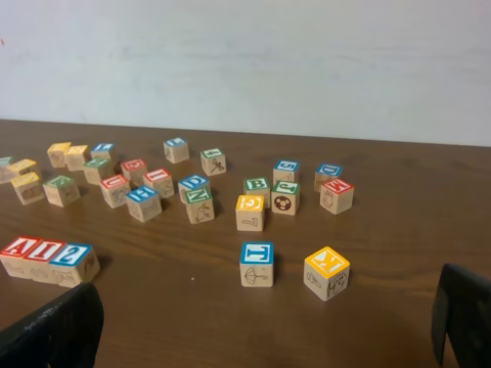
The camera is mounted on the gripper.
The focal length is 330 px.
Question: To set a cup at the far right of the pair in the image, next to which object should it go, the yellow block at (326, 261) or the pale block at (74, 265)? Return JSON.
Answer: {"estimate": "the yellow block"}

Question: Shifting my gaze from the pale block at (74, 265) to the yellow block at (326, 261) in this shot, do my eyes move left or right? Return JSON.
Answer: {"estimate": "right"}

